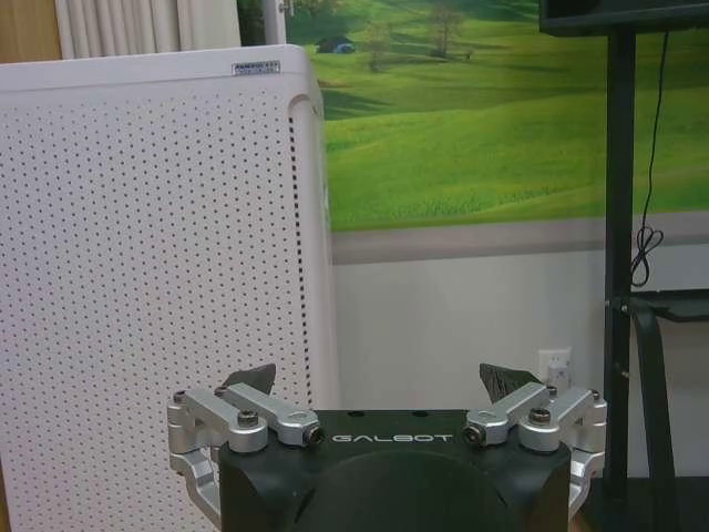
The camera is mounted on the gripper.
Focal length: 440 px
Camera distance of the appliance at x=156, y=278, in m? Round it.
0.65 metres
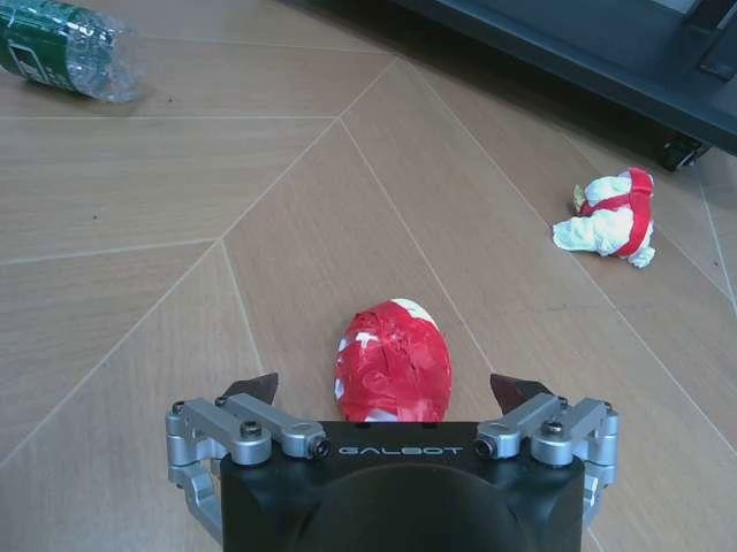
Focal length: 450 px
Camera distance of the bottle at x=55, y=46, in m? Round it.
0.32 metres
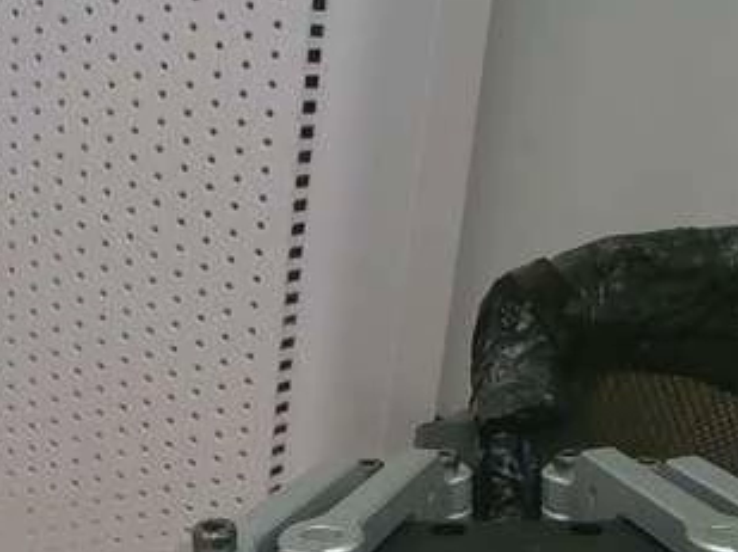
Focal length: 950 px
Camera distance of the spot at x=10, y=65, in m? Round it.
0.56 metres
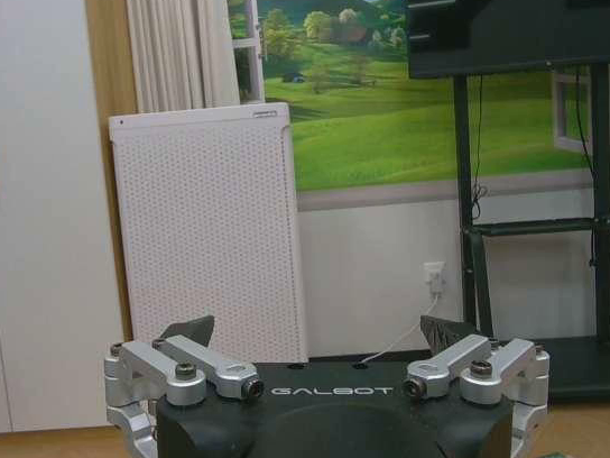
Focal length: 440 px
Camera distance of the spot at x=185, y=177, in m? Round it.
1.33 metres
